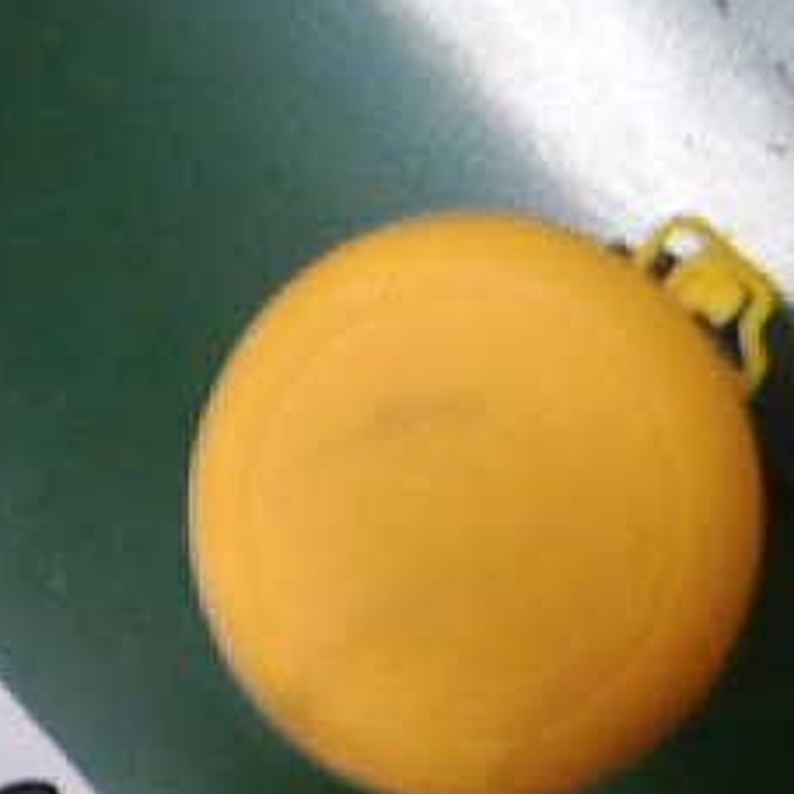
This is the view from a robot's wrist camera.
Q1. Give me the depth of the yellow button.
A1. 4.3in.

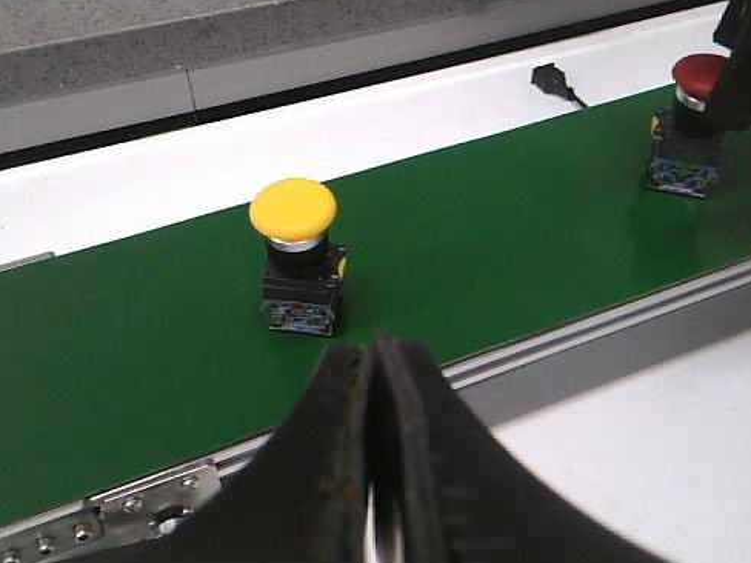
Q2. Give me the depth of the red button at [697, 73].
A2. 15.1in.

